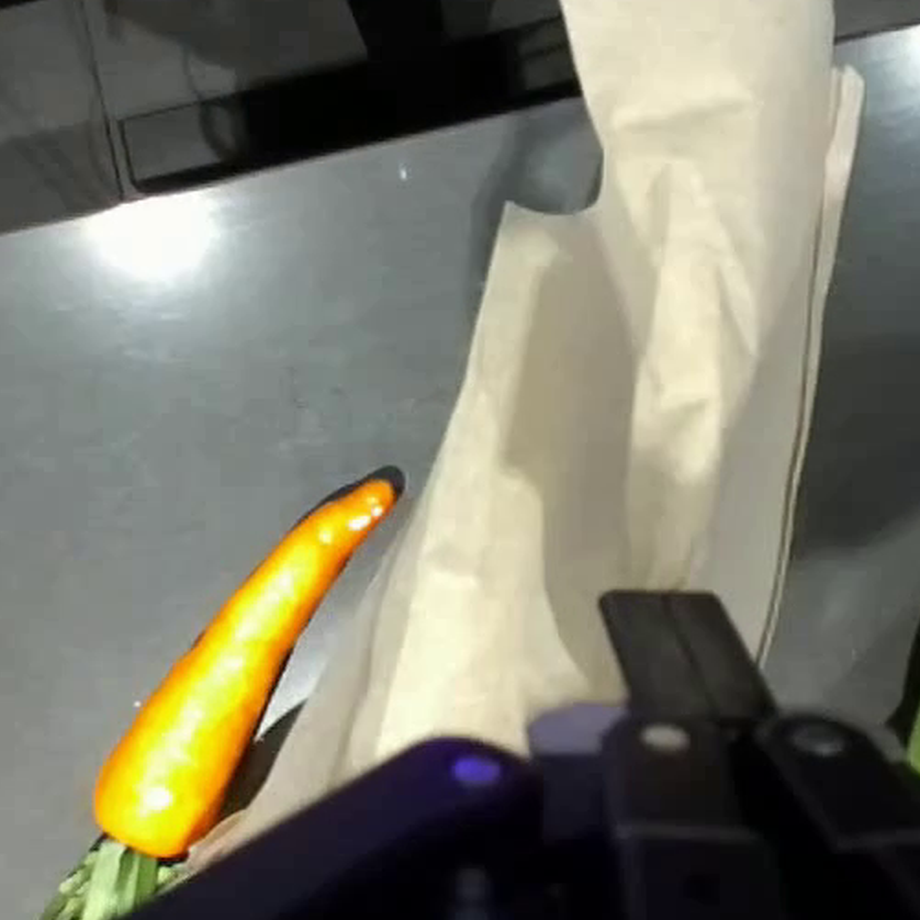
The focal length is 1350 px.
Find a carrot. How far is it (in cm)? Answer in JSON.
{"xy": [169, 768], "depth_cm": 41.3}
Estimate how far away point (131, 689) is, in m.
0.453
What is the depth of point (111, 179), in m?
1.335
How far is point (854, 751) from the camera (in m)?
0.127
